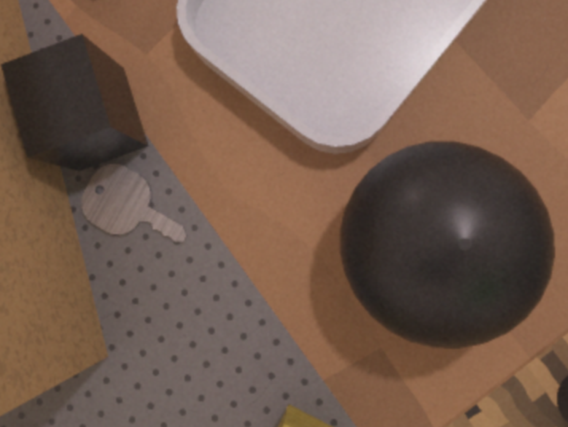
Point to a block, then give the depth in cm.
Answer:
[73,105], 20.8 cm

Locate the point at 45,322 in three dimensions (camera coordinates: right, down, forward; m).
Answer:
(-0.083, 0.038, 0.205)

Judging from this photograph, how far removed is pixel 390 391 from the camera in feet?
0.794

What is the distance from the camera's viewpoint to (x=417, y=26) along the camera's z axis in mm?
243

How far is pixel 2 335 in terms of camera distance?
0.584ft

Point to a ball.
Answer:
(447, 244)

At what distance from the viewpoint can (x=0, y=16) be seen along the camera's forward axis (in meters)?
0.236

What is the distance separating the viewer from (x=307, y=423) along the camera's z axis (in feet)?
0.761

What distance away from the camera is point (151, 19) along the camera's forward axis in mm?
255

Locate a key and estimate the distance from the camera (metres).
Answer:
[124, 203], 0.249 metres

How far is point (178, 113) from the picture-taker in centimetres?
25.2

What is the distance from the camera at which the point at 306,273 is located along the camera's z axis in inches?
9.68
